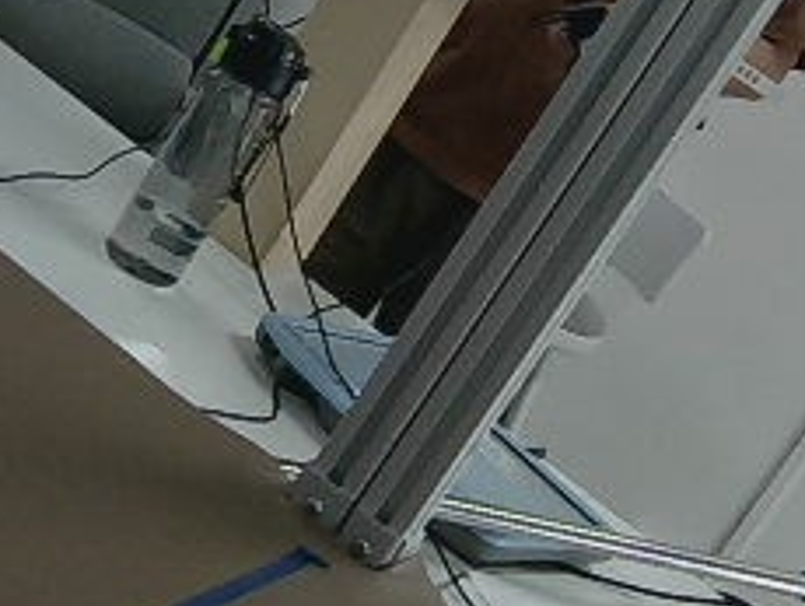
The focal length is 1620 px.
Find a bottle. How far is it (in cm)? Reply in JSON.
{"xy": [232, 110], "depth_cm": 131.2}
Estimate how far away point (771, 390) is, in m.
2.70
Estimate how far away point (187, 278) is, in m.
1.41
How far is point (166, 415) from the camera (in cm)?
84.9
